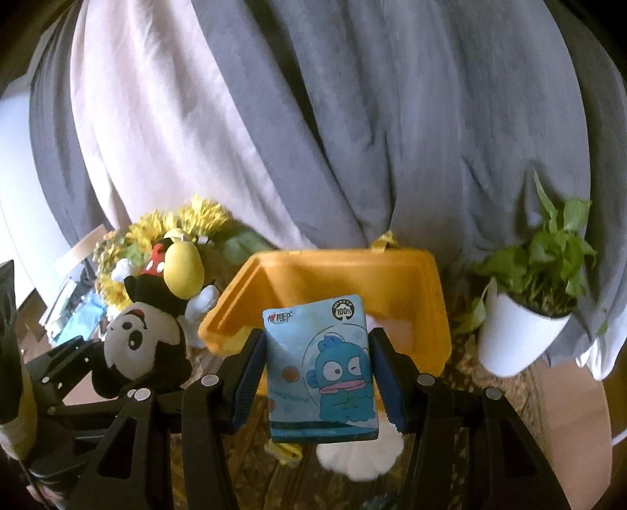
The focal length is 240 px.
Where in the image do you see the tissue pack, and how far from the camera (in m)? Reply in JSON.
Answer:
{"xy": [321, 369], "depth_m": 0.104}

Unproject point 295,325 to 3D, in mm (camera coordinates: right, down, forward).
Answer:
(-10, 27, 114)

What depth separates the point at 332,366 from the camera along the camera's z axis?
0.341 ft

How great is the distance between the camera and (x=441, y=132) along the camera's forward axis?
0.727 feet

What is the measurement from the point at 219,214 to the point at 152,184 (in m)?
0.201

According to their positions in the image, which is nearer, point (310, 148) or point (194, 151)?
point (310, 148)

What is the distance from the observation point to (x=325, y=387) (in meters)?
0.101

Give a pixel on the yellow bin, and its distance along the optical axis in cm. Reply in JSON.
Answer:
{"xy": [427, 298], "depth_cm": 27.0}

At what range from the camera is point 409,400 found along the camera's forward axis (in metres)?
0.067

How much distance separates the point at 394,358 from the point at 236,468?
1.051ft

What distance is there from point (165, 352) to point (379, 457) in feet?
0.755

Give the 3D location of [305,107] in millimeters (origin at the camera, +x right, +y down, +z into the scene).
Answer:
(-16, -231, 288)

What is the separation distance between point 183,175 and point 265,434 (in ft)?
1.583

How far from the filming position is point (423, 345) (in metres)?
0.262

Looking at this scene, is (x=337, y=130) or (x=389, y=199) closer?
(x=337, y=130)

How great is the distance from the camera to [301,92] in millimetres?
273

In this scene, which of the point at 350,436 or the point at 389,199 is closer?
the point at 350,436

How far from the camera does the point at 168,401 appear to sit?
6.3cm

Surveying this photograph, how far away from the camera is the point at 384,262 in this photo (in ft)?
1.154
